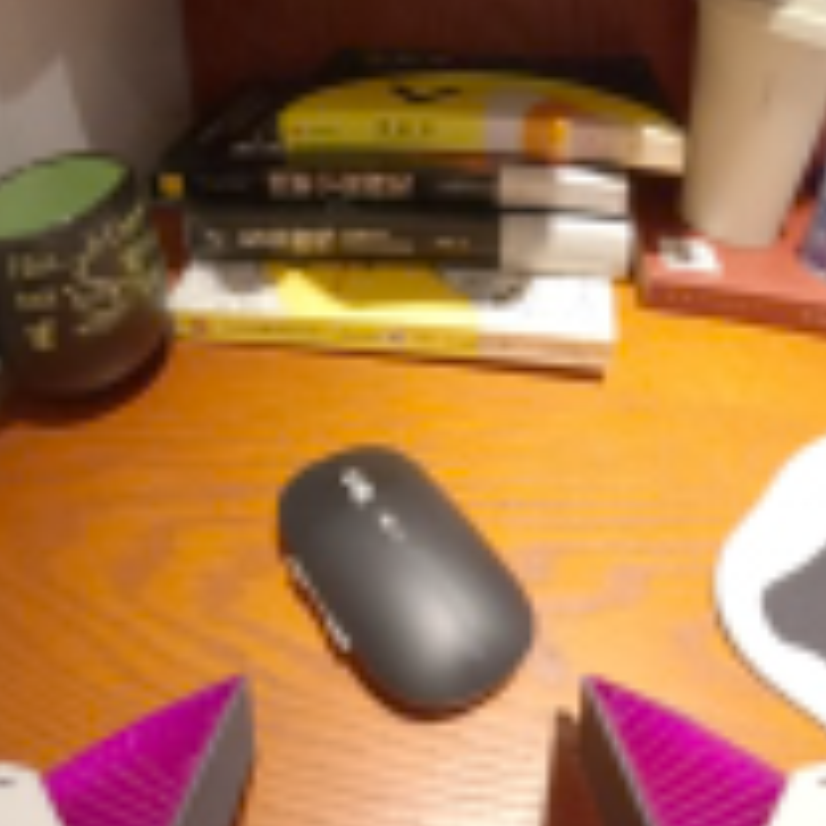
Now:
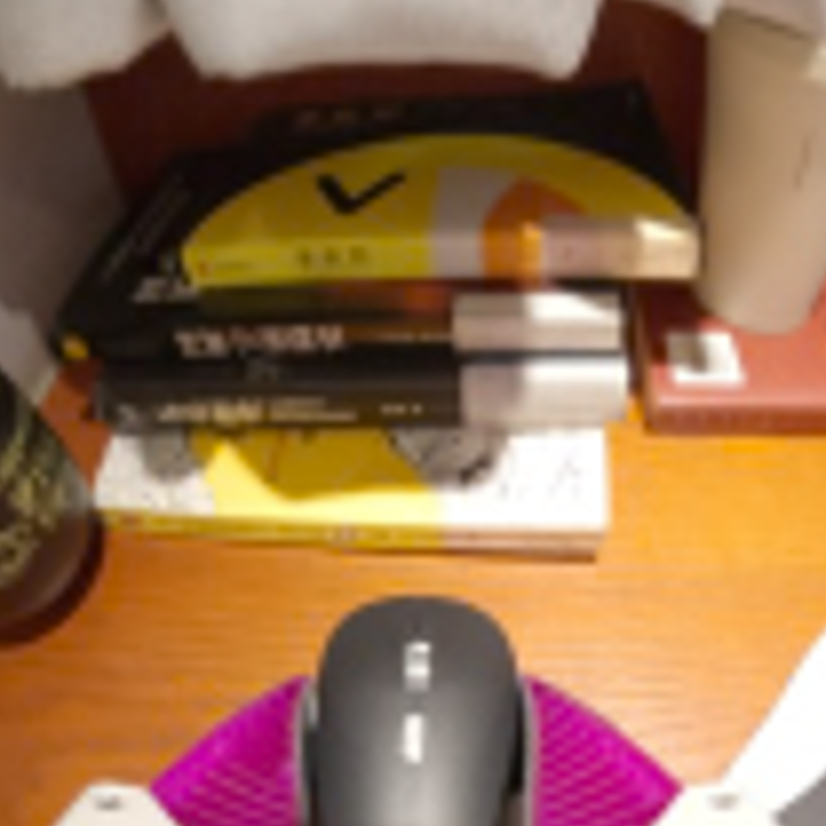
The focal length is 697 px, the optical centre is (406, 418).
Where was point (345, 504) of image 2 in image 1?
[399, 311]
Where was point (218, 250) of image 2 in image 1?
[312, 118]
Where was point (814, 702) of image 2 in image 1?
[793, 501]
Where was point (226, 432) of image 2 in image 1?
[296, 261]
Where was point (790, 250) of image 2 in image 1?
[758, 172]
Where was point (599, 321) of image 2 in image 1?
[611, 189]
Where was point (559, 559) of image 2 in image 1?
[574, 376]
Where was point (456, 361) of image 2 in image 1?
[497, 211]
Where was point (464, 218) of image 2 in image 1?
[510, 110]
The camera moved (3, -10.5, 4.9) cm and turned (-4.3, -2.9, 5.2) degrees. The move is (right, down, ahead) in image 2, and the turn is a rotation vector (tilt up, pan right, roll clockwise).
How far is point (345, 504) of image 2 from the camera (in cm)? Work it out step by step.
Match in image 1: (399, 311)
Lens distortion: small
Corrected for the turn = (399, 311) rotated by (4.3, 2.9, -5.2) degrees = (422, 256)
Parallax in y = 256 - 504 = -248 px
Pixels from centre = 256 - 418 = -162 px
Depth = (focal length * move down - pixels from centre * move ahead) / parallax = (697 * (-10.5) - (-162) * 4.9) / (-248) = (-7318.5 - (-793.8)) / (-248) = -6524.7 / (-248) = 26.3 cm
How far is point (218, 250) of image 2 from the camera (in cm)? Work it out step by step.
Match in image 1: (312, 118)
Lens distortion: too large to triangulate
Depth by eye ~ 27.3 cm
